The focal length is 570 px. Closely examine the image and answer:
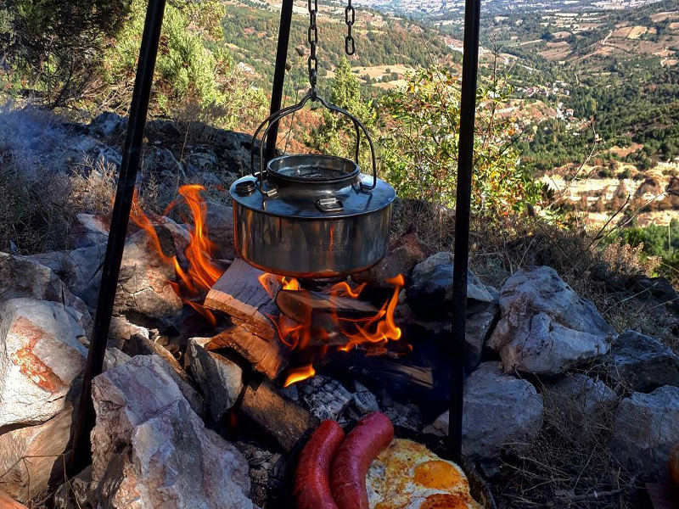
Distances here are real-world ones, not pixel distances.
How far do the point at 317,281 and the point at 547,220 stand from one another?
4.57 metres

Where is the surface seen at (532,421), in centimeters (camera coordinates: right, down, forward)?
(108, 94, 321)

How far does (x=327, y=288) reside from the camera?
152 inches

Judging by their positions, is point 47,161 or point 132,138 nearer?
point 132,138

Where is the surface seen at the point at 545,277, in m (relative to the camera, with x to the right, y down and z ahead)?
(1.37, 0.16, 3.80)

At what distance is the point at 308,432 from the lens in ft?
9.52

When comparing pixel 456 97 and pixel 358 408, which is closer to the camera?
pixel 358 408

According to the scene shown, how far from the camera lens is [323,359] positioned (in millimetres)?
3412

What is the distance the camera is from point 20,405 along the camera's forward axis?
2.59 m

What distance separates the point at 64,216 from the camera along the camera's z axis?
5242 mm

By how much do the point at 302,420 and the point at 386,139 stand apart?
20.1ft

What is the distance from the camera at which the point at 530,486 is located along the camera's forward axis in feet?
9.83

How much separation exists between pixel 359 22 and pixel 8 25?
45356mm

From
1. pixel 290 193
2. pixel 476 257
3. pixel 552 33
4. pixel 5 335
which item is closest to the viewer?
pixel 290 193

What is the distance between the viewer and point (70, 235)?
4.49 m

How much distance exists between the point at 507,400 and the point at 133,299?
2377mm

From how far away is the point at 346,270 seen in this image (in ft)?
7.11

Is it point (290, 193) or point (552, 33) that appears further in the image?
point (552, 33)

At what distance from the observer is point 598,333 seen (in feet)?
11.8

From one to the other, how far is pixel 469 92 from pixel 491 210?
5.32 metres

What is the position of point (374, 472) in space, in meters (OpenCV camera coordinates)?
(0.17, 1.06, 2.78)

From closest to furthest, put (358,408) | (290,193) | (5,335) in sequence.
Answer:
1. (290,193)
2. (5,335)
3. (358,408)

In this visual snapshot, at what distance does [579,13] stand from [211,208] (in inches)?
2571
